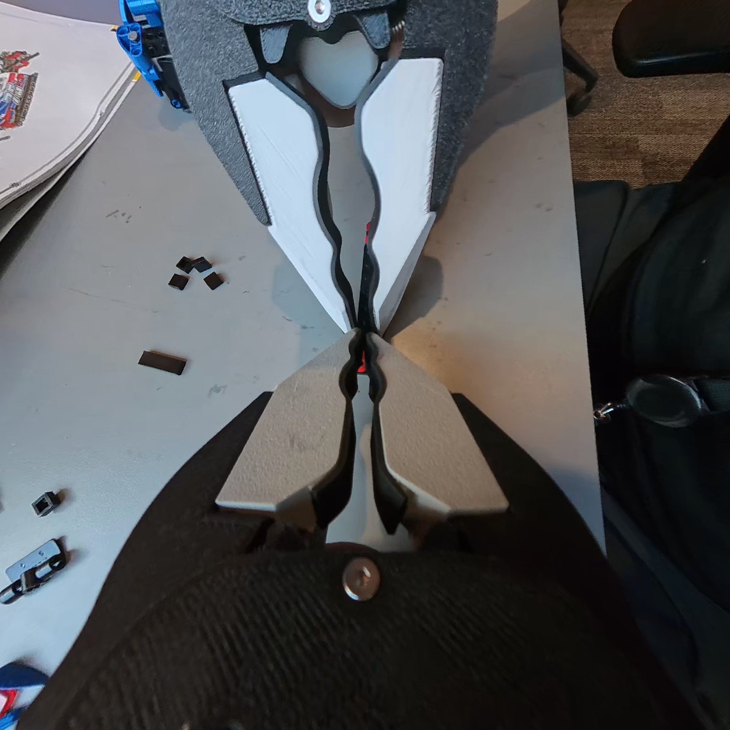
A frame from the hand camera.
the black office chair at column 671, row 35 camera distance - 224 millimeters
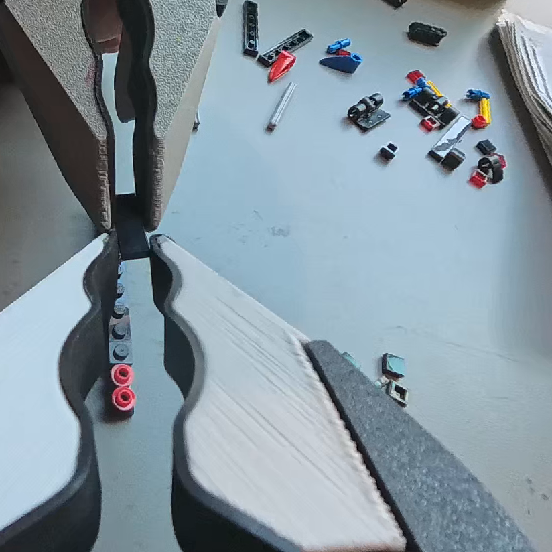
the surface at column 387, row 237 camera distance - 273 millimeters
